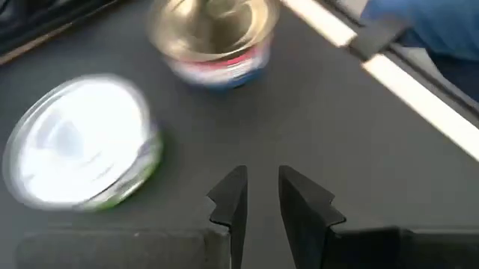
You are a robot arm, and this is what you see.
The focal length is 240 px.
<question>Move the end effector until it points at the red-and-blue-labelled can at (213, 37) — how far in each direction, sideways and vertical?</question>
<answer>left 2.8 cm, then up 6.2 cm</answer>
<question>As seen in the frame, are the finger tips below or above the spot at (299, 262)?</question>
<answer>above</answer>
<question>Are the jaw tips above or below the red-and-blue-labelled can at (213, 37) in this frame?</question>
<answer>below</answer>
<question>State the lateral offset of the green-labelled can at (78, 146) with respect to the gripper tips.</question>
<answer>left 11.1 cm</answer>
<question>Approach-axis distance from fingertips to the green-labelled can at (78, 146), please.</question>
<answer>4.1 cm</answer>
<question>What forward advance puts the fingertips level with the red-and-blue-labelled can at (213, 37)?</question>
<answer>6.9 cm</answer>
